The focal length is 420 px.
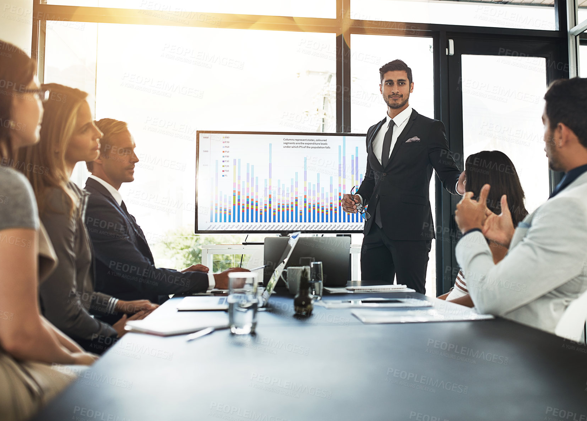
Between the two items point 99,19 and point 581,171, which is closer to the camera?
point 581,171

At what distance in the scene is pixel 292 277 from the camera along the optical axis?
164cm

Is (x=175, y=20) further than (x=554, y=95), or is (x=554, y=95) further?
(x=175, y=20)

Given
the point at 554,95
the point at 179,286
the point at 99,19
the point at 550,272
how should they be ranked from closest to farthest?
the point at 550,272
the point at 554,95
the point at 179,286
the point at 99,19

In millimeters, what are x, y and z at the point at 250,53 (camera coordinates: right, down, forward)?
(-341, -1231, 3309)

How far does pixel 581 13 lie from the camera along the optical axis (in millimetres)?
3464

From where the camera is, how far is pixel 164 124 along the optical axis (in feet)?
10.6

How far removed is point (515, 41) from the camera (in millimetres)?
3534

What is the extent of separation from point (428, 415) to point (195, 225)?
2637mm

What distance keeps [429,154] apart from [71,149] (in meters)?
2.17

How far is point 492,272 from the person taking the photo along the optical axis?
1200 mm

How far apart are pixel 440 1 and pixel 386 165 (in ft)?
5.53

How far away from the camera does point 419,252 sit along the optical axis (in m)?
2.74

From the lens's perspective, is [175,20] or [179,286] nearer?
[179,286]

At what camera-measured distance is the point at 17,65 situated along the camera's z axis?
135 cm

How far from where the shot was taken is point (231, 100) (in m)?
3.25

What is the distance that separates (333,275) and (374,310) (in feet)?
2.11

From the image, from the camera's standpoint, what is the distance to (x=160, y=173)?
3.22m

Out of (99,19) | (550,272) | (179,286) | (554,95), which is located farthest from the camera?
(99,19)

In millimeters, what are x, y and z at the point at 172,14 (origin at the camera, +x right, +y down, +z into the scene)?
(-940, -1524, 3278)

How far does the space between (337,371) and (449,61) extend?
333cm

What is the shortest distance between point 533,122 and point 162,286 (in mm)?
3343

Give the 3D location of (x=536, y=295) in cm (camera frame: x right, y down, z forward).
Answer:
(67, 23, 116)
